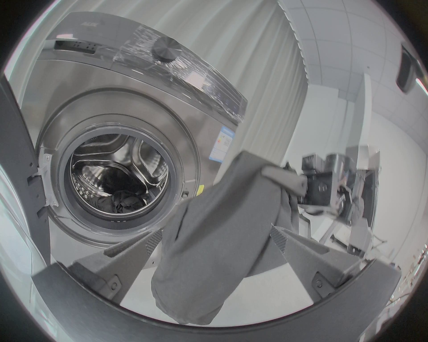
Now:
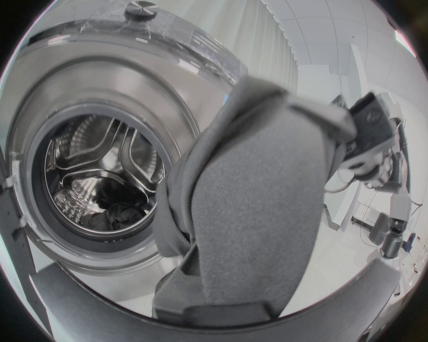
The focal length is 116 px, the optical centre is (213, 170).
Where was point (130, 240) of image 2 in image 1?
[132, 222]
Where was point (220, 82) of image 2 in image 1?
[220, 116]
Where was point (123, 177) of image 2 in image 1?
[129, 168]
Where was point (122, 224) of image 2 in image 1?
[124, 208]
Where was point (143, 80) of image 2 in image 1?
[163, 114]
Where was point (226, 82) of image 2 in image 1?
[225, 117]
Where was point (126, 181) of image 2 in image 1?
[131, 172]
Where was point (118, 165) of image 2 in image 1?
[126, 158]
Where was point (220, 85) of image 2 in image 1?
[220, 119]
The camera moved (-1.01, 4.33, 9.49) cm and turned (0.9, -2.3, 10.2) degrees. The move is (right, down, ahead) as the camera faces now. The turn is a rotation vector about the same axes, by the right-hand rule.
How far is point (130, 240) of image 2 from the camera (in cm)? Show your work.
Same point in image 1: (132, 222)
Lens distortion: too large to triangulate
Estimated depth ≈ 22.8 cm
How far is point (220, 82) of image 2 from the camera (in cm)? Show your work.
Same point in image 1: (220, 116)
Lens distortion: too large to triangulate
Estimated depth ≈ 21.1 cm
